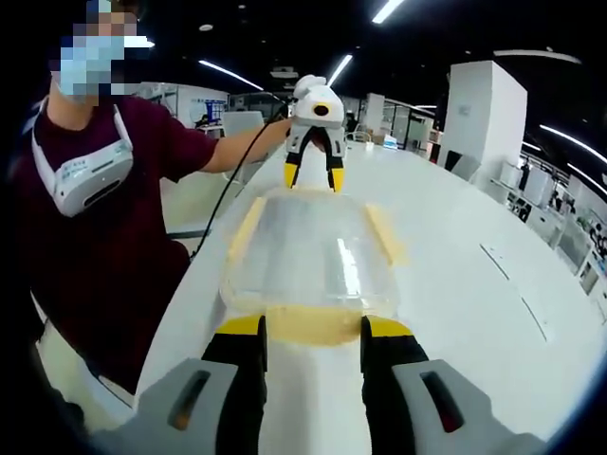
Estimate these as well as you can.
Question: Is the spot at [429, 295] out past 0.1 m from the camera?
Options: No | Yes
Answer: Yes

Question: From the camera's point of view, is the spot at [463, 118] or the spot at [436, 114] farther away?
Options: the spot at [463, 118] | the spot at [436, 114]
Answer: the spot at [436, 114]

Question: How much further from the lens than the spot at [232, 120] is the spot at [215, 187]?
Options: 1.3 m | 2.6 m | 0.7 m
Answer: 1.3 m

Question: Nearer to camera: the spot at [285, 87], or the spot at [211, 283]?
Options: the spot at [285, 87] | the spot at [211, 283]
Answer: the spot at [211, 283]

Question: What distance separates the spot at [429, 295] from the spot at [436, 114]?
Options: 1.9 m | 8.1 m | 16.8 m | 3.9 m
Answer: 3.9 m

